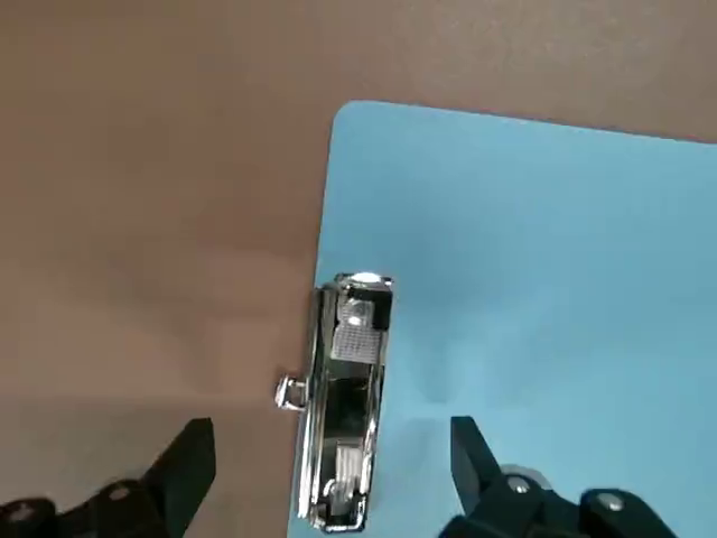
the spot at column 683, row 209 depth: 15.6 cm
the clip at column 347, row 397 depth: 15.5 cm
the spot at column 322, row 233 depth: 15.6 cm
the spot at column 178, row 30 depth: 14.8 cm
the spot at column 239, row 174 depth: 15.4 cm
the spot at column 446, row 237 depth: 15.6 cm
